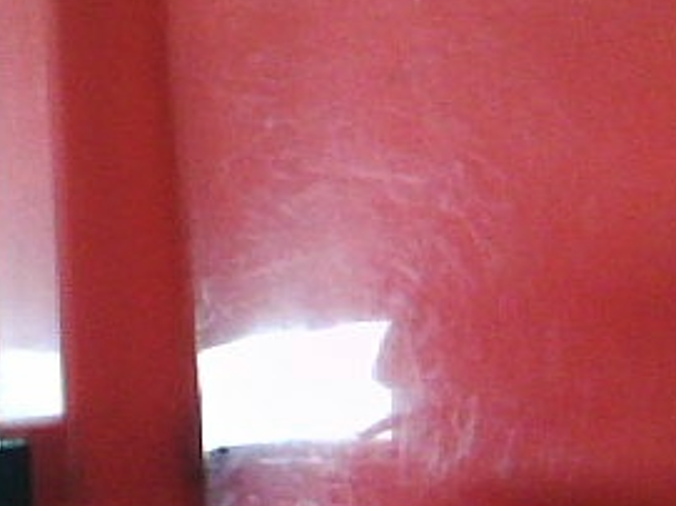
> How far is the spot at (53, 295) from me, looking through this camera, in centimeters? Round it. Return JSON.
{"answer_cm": 18}
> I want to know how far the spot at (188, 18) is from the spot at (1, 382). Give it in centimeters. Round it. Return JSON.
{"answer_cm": 8}
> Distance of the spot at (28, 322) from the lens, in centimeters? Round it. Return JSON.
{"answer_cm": 18}
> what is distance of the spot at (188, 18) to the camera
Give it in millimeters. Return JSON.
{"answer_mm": 219}
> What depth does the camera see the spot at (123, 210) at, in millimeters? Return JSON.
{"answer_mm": 200}
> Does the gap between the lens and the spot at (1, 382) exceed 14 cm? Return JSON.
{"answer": true}
